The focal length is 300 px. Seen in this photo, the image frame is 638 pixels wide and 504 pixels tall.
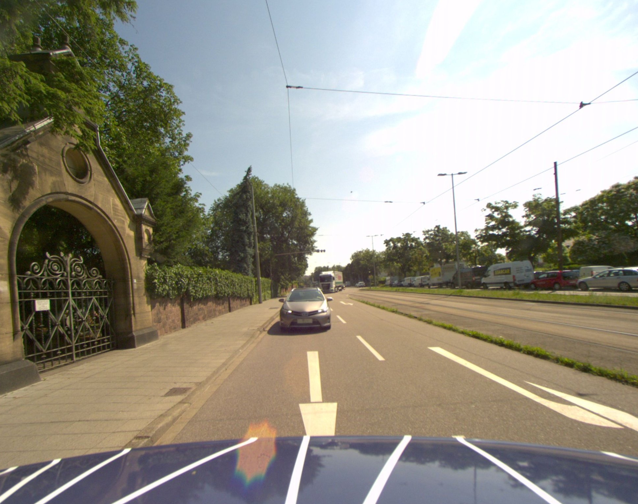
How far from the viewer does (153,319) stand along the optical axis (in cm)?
881

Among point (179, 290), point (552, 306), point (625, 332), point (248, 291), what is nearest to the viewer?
point (625, 332)

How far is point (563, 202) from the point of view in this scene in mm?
31999

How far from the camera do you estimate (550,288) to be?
81.1 ft

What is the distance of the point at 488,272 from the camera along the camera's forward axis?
106 ft

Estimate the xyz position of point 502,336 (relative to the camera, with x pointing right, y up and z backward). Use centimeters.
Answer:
(497, -234, -817)

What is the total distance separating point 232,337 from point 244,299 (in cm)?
1288

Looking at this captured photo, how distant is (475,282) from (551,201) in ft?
34.2

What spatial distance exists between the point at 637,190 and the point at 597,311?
46079 millimetres

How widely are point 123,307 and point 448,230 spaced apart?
50.0m

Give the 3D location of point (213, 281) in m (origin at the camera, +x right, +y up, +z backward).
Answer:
(-5.14, -1.44, -14.12)

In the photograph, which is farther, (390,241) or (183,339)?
(390,241)

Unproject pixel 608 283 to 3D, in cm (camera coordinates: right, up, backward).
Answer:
(1866, -213, -2012)

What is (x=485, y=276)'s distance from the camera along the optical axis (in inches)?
1280

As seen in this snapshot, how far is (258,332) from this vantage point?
394 inches

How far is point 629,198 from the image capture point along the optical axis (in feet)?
139

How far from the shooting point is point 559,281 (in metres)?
23.8

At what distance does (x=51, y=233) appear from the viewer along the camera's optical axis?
7948mm

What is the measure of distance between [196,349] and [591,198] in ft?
203

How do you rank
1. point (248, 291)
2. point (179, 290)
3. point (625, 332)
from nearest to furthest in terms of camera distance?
point (625, 332) → point (179, 290) → point (248, 291)

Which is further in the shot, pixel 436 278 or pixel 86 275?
pixel 436 278

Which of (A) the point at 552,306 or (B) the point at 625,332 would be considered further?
(A) the point at 552,306

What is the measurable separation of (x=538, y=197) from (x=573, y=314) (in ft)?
84.5
